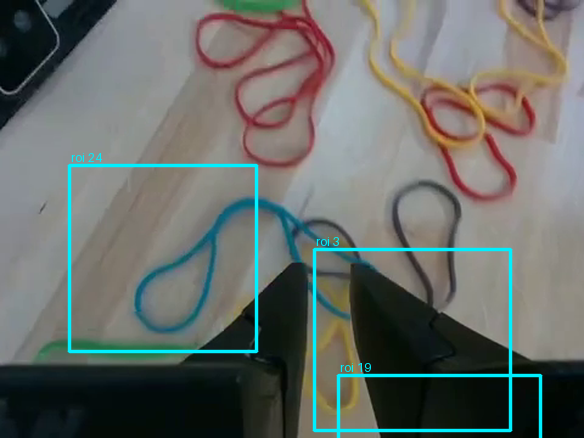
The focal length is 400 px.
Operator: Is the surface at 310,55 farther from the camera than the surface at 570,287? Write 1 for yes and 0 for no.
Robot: 1
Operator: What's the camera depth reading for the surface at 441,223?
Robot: Roughly 20.1 cm
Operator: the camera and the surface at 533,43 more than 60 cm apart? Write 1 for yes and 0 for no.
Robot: 0
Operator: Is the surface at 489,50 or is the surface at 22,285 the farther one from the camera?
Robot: The surface at 489,50
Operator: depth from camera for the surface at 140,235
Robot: Roughly 18.3 cm
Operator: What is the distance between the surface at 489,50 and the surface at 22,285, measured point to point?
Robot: Roughly 29.3 cm
